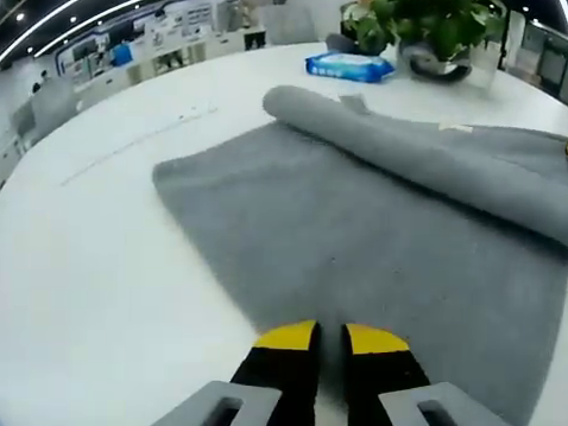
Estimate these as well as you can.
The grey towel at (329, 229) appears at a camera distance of 16 centimetres.
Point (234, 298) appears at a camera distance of 14 centimetres.
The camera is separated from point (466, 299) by 11 centimetres.
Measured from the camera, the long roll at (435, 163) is 16 centimetres away.
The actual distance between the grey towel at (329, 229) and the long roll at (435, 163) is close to 10 centimetres.
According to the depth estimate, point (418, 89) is 40 centimetres from the camera.
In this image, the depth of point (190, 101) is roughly 41 centimetres.
